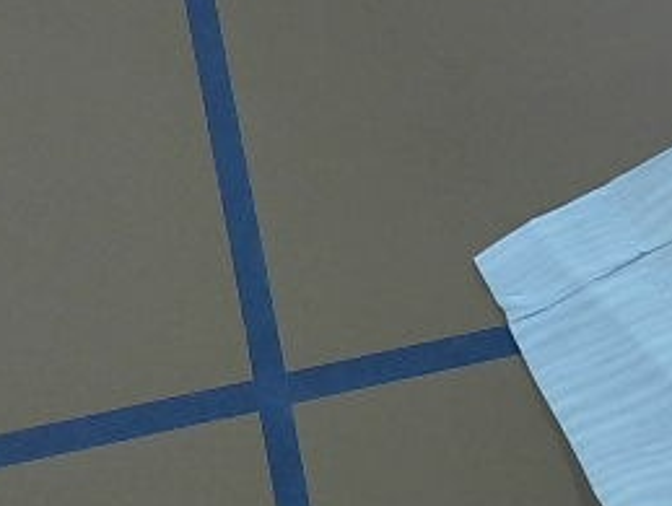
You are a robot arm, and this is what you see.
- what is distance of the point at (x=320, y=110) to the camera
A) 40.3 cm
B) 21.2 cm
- A
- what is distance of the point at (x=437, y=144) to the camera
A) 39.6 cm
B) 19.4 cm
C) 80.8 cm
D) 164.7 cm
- A
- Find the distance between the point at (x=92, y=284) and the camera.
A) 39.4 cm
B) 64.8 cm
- A
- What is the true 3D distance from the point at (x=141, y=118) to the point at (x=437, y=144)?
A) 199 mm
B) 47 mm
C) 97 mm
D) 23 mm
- C
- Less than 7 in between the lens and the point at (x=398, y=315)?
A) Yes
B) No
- B
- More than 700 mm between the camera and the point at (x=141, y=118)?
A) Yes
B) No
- B
